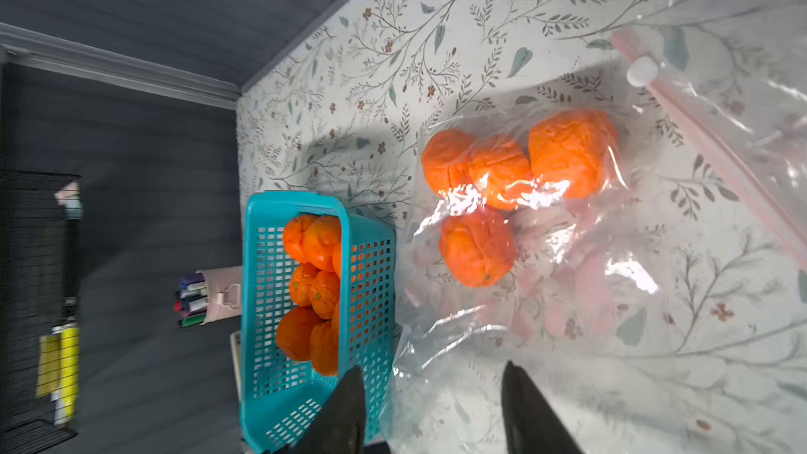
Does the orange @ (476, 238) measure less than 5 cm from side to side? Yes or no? No.
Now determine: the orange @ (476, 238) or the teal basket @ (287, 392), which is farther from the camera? The more distant is the teal basket.
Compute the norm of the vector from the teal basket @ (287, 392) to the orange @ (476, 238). Roughly 455 mm.
